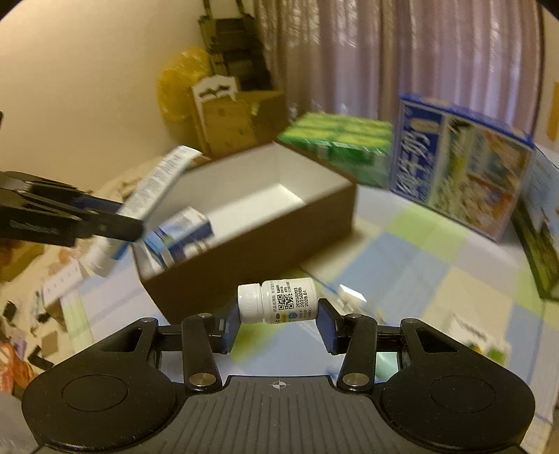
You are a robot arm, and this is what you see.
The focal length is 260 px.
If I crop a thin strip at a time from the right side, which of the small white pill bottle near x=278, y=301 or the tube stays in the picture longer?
the tube
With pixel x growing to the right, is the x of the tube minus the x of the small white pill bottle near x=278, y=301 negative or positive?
negative
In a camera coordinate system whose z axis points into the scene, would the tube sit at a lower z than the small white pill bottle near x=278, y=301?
no
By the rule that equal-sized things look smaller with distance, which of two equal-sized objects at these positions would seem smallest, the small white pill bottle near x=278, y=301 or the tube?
the tube
